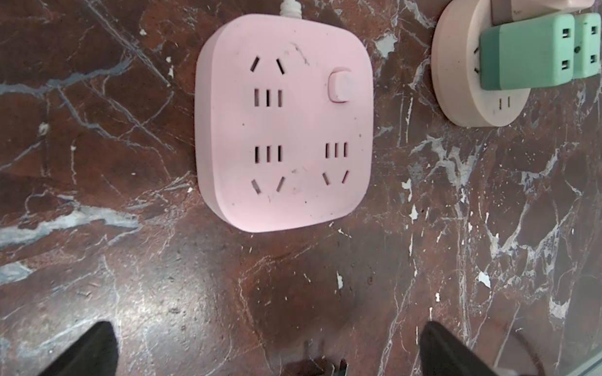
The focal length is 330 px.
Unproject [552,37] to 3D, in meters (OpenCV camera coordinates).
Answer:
(0.153, -0.087, 0.209)

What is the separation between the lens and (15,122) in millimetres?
121

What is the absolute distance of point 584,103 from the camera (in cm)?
43.8

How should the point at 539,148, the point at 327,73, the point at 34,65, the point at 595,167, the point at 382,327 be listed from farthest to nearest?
the point at 595,167
the point at 539,148
the point at 382,327
the point at 327,73
the point at 34,65

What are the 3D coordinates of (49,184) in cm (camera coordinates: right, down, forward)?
(-10.8, -0.1, 13.2)

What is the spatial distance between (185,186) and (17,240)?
0.072 m

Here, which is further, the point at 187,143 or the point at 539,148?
the point at 539,148

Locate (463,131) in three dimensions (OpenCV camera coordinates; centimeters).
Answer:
(14.0, -4.8, 29.8)

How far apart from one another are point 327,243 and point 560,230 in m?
0.367

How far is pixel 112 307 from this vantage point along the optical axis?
15.5 cm

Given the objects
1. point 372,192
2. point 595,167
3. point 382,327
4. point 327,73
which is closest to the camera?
point 327,73

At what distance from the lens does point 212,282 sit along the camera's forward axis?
0.183 m

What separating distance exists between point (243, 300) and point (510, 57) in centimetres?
22.9

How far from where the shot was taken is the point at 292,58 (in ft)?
0.512

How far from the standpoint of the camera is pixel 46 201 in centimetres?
13.2

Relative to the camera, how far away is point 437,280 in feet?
1.000

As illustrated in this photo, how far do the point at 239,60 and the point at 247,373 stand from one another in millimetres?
170

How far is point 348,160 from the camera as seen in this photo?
0.609 ft

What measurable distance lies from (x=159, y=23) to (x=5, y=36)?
0.200ft

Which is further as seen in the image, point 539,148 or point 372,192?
point 539,148

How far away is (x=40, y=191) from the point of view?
5.13 inches

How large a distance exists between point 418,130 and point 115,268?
22.5cm

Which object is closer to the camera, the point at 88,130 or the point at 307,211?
the point at 88,130
